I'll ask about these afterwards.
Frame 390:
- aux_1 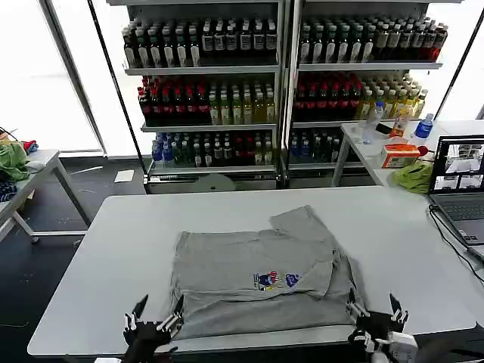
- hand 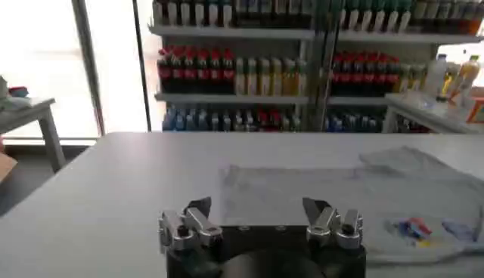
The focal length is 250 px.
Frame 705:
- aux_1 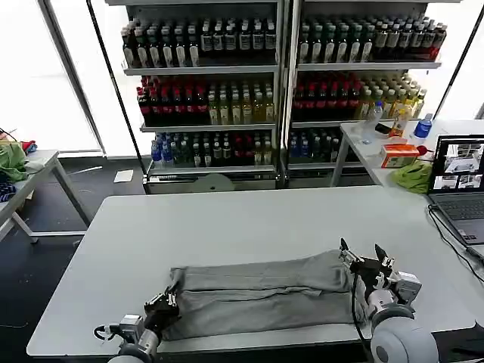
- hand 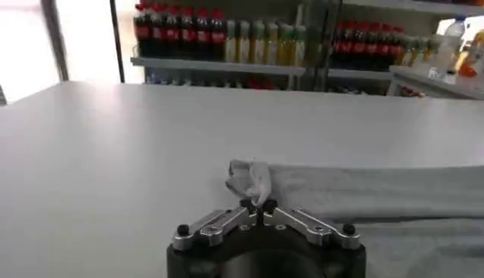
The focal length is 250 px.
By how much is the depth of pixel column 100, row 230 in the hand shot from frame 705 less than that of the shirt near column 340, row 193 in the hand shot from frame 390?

0.28 metres

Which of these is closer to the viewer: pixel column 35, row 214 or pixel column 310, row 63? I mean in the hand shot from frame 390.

pixel column 35, row 214

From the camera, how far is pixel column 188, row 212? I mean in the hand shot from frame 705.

0.22 metres

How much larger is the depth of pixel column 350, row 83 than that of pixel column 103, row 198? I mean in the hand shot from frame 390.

1.04 metres

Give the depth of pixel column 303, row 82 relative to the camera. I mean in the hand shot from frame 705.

1.37 metres

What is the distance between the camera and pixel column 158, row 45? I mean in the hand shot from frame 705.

1.21 metres

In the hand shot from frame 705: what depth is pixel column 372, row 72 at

1.34 metres

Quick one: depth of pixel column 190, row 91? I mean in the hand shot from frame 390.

1.43 metres

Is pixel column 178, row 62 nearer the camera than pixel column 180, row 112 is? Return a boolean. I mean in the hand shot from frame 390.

true

